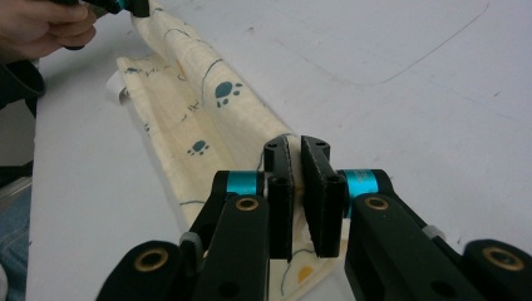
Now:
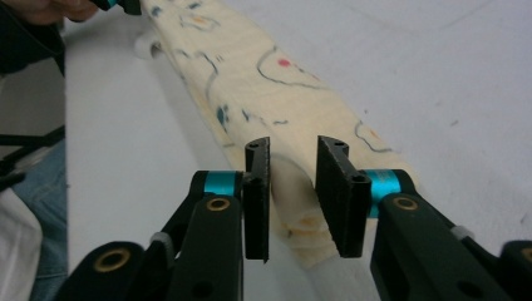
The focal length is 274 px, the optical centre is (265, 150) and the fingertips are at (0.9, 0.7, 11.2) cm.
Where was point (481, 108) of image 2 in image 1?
[412, 164]
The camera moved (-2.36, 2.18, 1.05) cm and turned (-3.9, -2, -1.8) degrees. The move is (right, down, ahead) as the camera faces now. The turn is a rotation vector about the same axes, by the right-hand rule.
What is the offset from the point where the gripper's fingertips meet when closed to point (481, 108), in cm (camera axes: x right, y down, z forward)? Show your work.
Match in image 1: (412, 164)
Lens distortion: small
With the camera's turn undone = (412, 164) rotated by (3.9, 2, 1.8) degrees = (424, 150)
Parallax in x = 424 - 481 = -57 px
Pixels from centre = 424 - 265 = 159 px
Depth = (focal length * move right - pixels from centre * move ahead) / parallax = (274 * (-2.36) - 159 * 1.05) / (-57) = (-646.64 - 166.95) / (-57) = -813.59 / (-57) = 14.3 cm
Right of the camera = (x - centre x) * depth / focal length = (481 - 265) * 14.3 / 274 = 11.3 cm
Down from the camera = (y - centre y) * depth / focal length = (108 - 150) * 14.3 / 274 = -2.2 cm
From the fingertips = (right, down, depth) - fingertips = (11.3, -2.2, 14.3) - (0.9, 0.7, 11.2) = (10.4, -2.9, 3.1) cm
Would closing now pinch that exact spot? no
